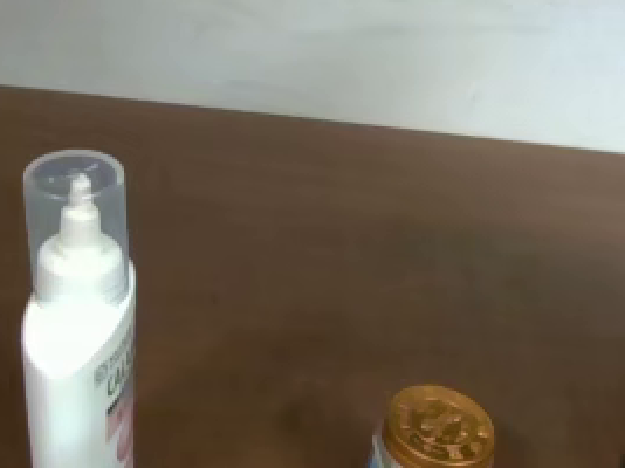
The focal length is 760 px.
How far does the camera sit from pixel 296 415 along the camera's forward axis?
1.123ft

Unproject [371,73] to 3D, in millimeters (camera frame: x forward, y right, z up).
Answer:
(616, 46, 130)

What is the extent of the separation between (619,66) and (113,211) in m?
0.509

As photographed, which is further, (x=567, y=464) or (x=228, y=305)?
(x=228, y=305)

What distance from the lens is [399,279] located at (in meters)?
0.445

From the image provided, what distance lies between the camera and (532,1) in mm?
585

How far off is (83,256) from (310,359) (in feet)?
0.589

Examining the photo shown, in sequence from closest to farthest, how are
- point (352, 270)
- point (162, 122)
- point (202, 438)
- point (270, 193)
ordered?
1. point (202, 438)
2. point (352, 270)
3. point (270, 193)
4. point (162, 122)

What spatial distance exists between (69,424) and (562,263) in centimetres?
34.4

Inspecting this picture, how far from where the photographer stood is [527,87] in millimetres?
623

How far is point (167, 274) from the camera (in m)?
0.418

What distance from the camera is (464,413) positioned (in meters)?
0.283

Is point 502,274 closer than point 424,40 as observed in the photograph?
Yes

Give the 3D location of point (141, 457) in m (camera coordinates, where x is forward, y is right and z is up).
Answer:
(0.310, -0.070, -0.091)

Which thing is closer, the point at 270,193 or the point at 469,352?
the point at 469,352

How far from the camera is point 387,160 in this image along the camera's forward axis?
580mm

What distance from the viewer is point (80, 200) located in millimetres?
213

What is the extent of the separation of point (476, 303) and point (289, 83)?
26.8cm

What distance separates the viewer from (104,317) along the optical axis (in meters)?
0.227

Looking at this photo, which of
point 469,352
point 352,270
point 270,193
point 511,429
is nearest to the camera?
point 511,429

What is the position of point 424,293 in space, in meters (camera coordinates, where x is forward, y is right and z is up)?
(0.437, 0.062, -0.033)

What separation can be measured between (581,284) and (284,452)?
0.763 feet

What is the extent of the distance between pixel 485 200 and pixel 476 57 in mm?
132
